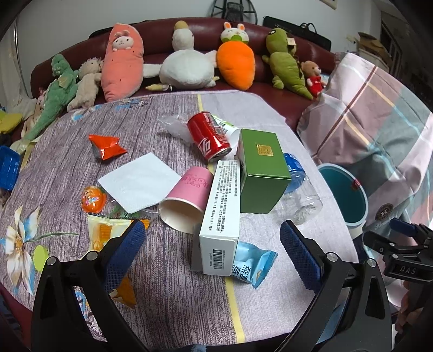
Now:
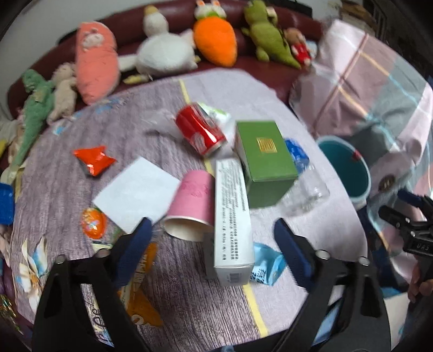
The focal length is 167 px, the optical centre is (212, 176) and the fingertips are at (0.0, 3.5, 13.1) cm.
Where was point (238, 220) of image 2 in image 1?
[229, 203]
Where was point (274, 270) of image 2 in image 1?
[259, 268]
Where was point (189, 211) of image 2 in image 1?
[185, 196]
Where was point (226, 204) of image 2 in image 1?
[220, 190]
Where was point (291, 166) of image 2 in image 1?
[285, 170]
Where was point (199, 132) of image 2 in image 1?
[207, 137]
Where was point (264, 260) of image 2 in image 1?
[251, 258]
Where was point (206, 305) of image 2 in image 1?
[185, 296]
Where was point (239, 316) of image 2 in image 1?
[217, 314]
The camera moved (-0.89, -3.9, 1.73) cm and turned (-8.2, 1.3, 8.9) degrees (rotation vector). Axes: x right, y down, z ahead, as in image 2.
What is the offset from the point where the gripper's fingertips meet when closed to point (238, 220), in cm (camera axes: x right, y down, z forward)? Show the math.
Same point in image 1: (229, 203)
Lens distortion: small
With the camera's turn undone = (229, 203) rotated by (8.2, -1.3, -8.9) degrees = (227, 176)
Parallax in y = 176 - 220 = -44 px
Pixels from centre = 176 - 176 = 0 px
Depth = (focal length * move down - pixels from centre * move ahead) / parallax = (167 * (-3.9) - 0 * 1.73) / (-44) = (-651.3 - 0) / (-44) = -651.3 / (-44) = 14.8 cm
Right of the camera ~ 2.5 cm
Down from the camera ~ 4.1 cm
From the fingertips = (right, down, depth) - fingertips = (2.5, 4.1, 14.8) - (0.0, 3.5, 13.1) = (2.5, 0.6, 1.7) cm
Between the fingers? maybe
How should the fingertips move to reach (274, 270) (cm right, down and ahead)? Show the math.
Same point in image 1: (259, 268)
Lens distortion: too large to triangulate
Depth by eye ~ 16.5 cm
Right of the camera ~ 7.4 cm
Down from the camera ~ 11.2 cm
From the fingertips = (right, down, depth) - fingertips = (7.4, 11.2, 16.5) - (0.0, 3.5, 13.1) = (7.4, 7.7, 3.4) cm
Between the fingers? no
